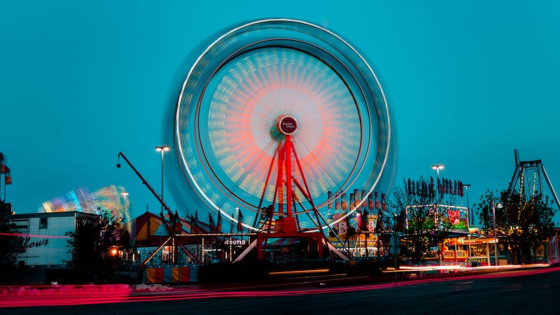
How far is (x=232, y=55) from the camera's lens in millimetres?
36062

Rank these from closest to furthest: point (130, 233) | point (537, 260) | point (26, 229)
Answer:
point (26, 229)
point (537, 260)
point (130, 233)

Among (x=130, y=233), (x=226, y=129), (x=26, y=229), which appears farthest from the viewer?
(x=130, y=233)

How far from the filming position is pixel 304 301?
1989 cm

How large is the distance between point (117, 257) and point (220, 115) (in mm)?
20003

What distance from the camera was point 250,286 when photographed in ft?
98.0

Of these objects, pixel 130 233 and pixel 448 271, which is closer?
pixel 448 271

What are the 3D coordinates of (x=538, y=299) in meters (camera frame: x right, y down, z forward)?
(7.67, 4.20, 18.38)

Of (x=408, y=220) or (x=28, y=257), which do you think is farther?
(x=408, y=220)

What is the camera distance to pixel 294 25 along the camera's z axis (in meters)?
37.1

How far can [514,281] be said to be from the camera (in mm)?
28469

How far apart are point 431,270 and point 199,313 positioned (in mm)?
30338

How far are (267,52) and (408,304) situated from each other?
72.4 feet

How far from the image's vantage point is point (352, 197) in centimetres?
7856

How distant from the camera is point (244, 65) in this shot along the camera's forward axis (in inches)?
1415

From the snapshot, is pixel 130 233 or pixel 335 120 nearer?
pixel 335 120

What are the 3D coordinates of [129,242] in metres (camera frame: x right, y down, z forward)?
(-16.82, 9.53, 69.38)

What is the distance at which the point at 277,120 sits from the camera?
36.9 m

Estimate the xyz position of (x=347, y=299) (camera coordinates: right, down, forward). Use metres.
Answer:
(2.22, 4.67, 20.39)

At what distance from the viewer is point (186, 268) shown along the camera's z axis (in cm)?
3375

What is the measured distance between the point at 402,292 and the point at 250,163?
14.7m

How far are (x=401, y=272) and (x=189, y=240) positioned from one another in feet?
128

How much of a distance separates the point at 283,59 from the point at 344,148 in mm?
6470
